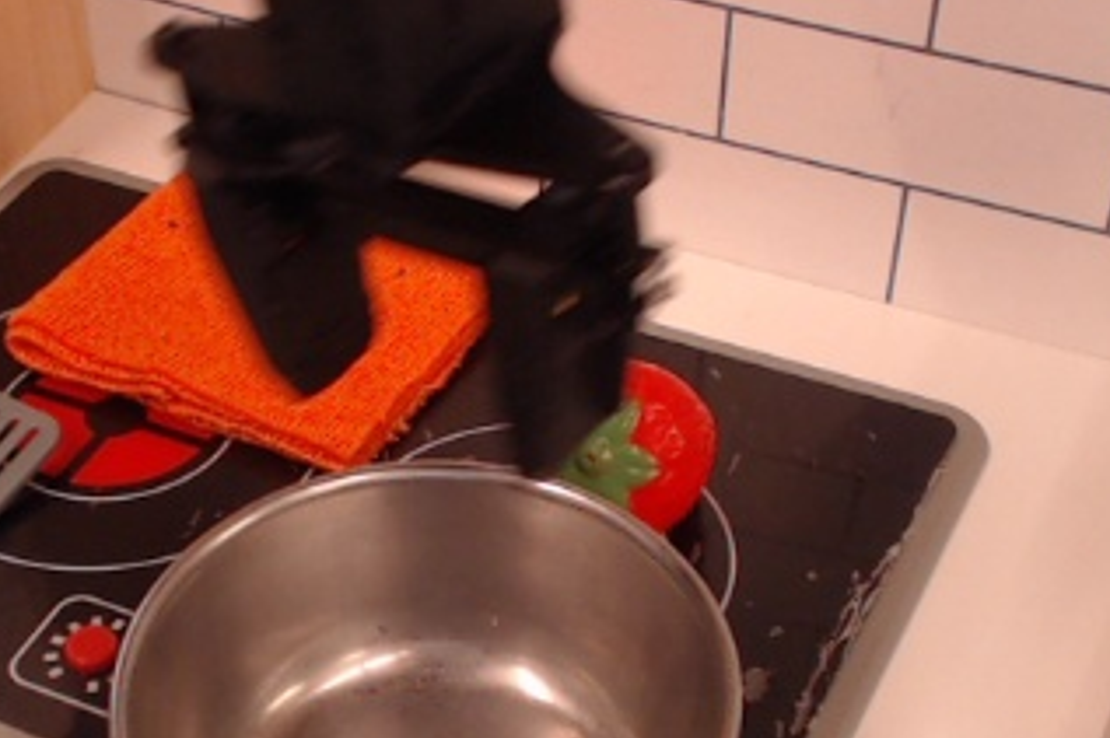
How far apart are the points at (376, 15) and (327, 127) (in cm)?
2.7
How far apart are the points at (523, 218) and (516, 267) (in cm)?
1.8
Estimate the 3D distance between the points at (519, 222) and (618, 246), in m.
0.022
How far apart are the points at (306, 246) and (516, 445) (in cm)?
6.1
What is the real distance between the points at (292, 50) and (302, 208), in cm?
4.0
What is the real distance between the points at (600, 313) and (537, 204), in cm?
2.0
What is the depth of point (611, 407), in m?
0.382
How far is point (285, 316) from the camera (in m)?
0.395
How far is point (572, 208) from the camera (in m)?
0.341
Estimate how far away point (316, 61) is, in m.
0.342
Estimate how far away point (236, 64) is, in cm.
37.0
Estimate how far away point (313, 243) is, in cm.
39.7
